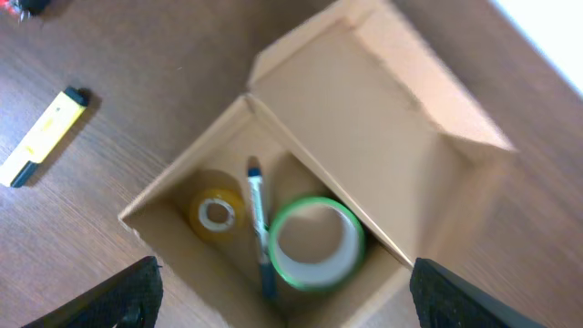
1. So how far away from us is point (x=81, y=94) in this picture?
12.2 in
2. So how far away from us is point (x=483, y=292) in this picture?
2.7 in
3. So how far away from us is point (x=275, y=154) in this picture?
12.8 in
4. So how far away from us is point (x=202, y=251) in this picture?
11.5 in
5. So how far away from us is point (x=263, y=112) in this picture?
9.2 in
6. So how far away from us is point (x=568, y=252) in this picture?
13.9 in
